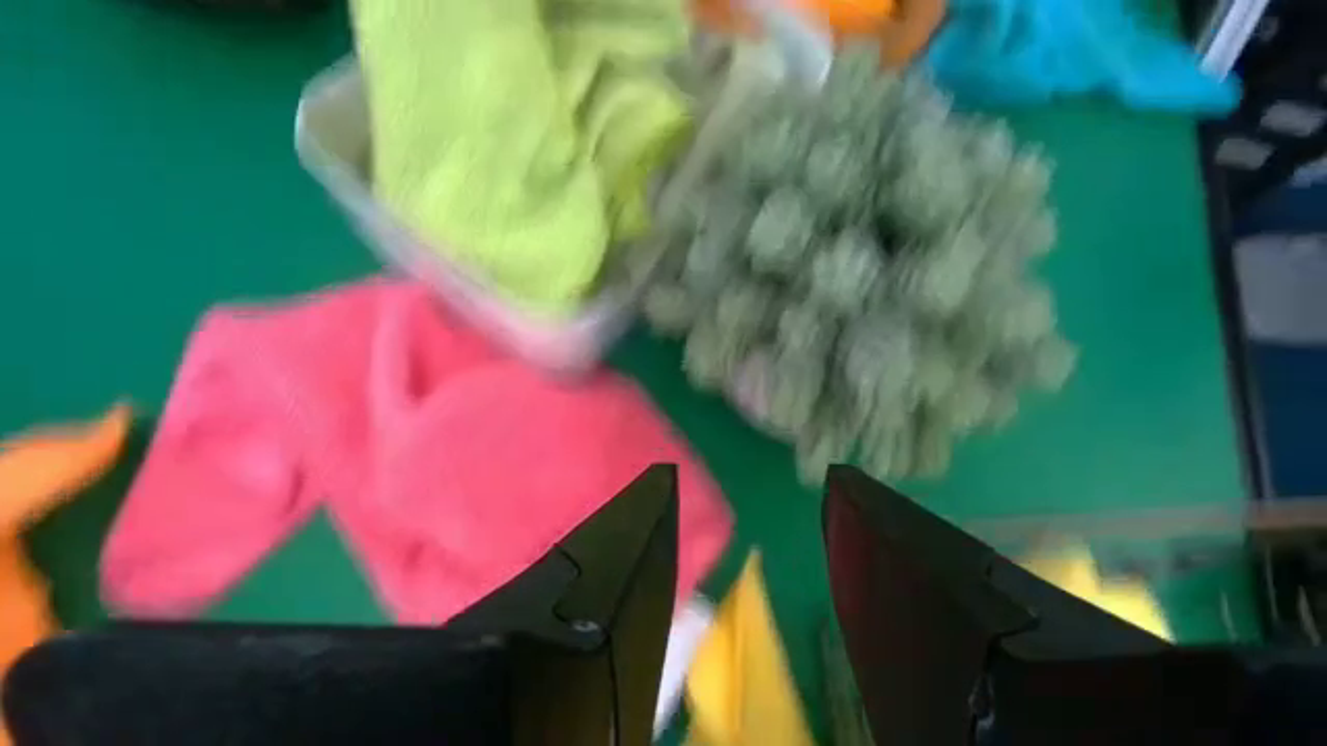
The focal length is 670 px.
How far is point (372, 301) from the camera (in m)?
0.282
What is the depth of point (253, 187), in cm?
31.6
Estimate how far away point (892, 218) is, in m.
0.213
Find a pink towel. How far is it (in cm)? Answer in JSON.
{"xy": [415, 467], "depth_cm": 24.3}
